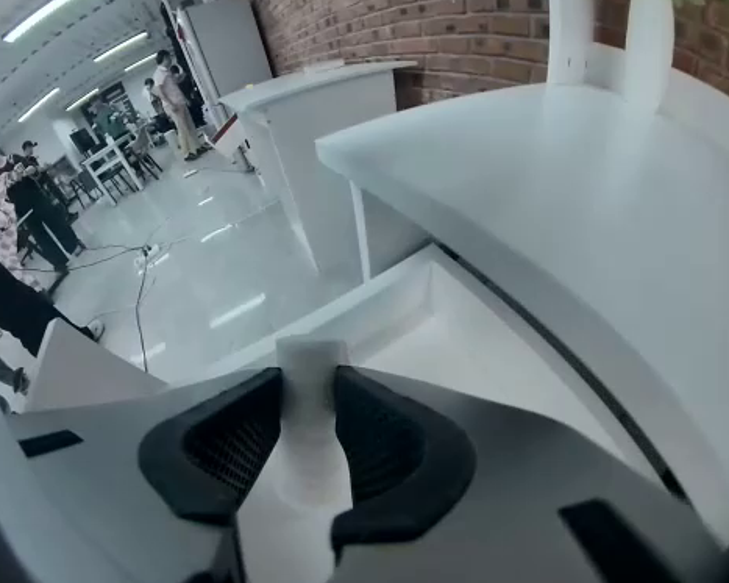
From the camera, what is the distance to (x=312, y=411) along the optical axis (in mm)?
111

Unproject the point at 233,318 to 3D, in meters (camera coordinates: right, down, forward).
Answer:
(-0.545, 0.129, 0.904)

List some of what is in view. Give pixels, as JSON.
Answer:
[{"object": "open drawer", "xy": [501, 358]}]

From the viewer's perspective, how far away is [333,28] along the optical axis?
2.235 feet

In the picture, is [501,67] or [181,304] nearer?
[501,67]

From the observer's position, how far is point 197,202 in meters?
1.530

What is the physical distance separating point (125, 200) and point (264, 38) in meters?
2.564

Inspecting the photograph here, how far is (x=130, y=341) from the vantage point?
811 mm

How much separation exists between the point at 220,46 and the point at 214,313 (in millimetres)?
1907

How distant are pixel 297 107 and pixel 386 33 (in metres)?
0.510

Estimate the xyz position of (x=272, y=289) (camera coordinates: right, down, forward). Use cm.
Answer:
(-39.9, 0.1, 98.0)

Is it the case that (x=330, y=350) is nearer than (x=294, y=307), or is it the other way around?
(x=330, y=350)

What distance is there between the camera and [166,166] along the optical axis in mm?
2372

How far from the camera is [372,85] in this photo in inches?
22.21

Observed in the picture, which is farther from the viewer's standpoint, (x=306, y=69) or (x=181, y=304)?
(x=181, y=304)

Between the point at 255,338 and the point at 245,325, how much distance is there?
7.8 cm

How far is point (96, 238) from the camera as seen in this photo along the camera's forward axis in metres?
1.413

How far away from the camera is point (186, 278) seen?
1.036m
